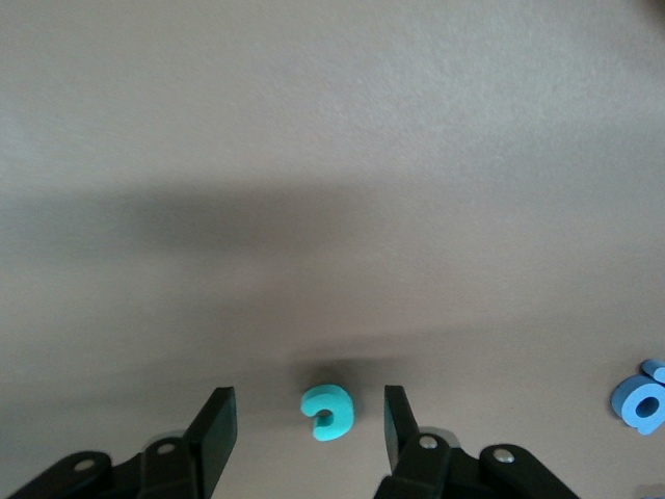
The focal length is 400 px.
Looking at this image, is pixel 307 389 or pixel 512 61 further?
pixel 307 389

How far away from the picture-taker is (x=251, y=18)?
152mm

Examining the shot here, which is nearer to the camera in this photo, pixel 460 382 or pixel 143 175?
pixel 143 175

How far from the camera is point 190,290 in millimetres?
177

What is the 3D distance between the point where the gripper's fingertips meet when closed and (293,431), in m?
0.041

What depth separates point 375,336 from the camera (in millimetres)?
185

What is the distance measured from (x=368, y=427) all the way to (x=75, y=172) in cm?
17.4

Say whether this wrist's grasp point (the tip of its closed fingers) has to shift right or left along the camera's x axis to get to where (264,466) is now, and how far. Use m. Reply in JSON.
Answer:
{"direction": "left", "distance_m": 0.025}

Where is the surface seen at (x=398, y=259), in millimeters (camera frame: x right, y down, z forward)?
(27, 2, 176)

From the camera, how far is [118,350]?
0.601 ft

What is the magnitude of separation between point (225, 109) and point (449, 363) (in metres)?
0.149

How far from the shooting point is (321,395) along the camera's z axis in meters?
0.183

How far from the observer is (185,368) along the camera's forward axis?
18.6cm

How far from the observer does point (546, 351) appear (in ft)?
0.620

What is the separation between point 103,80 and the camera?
156mm

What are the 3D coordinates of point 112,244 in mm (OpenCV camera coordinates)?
(-96, -4, 171)

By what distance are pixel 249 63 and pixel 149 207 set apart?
0.072 meters

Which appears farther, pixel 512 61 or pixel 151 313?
pixel 151 313

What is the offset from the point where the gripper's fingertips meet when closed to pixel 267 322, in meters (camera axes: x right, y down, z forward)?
(-0.020, -0.031, 0.017)

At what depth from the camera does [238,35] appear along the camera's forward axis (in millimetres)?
153

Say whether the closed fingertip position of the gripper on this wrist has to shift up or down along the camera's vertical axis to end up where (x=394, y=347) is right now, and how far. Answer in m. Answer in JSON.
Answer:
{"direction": "up", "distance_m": 0.019}

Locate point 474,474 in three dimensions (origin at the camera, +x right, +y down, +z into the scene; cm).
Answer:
(3.7, 5.8, 10.6)

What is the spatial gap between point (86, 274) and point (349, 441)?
144mm

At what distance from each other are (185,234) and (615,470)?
24.4cm

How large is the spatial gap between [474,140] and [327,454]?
0.162m
